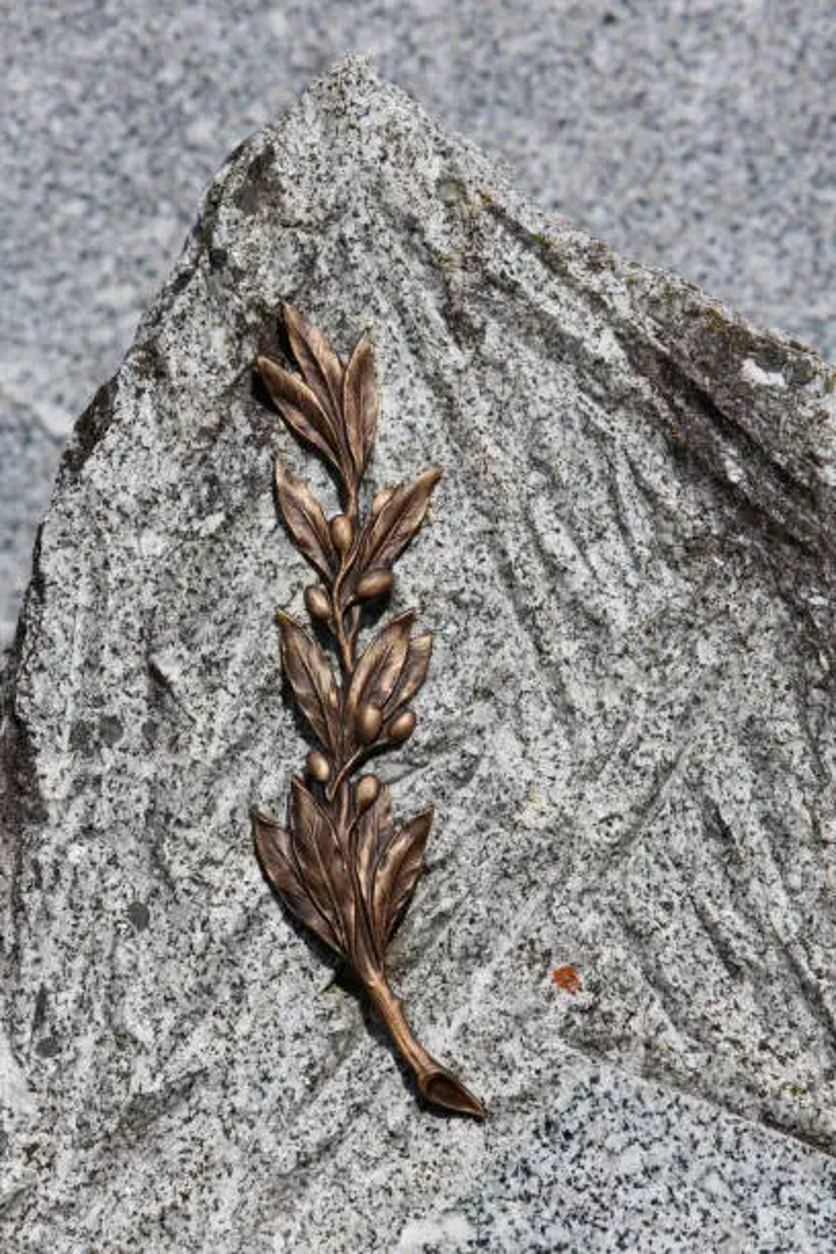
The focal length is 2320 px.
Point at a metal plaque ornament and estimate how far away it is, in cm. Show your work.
Pixel: (357, 699)
Opposite edges: (289, 306), (437, 1105)
Apparent size = sqrt((437 - 289)^2 + (1105 - 306)^2) = 813 px
Real size ≈ 29.2 cm
Distance = focal length * real size / apparent size = 2320 * 29.2 / 813 = 83.3 cm
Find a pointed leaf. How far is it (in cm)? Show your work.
Pixel: (320, 861)
Opposite edges: (296, 779), (347, 947)
Apparent size = sqrt((347 - 296)^2 + (947 - 779)^2) = 176 px
Real size ≈ 6.3 cm
Distance = focal length * real size / apparent size = 2320 * 6.3 / 176 = 83.0 cm
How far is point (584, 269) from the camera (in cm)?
85.6
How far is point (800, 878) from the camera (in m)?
0.84
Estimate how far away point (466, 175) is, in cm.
86.0
